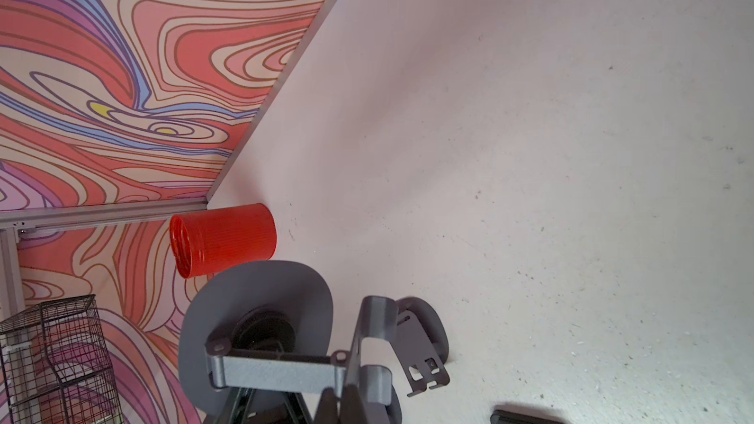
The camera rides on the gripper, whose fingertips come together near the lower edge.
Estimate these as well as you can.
**Depth to the round base disc near (284, 287), please. Roughly is fine.**
approx. 0.17m

**In order to align with the round base disc near (284, 287), should the arm translate left or right?**
left

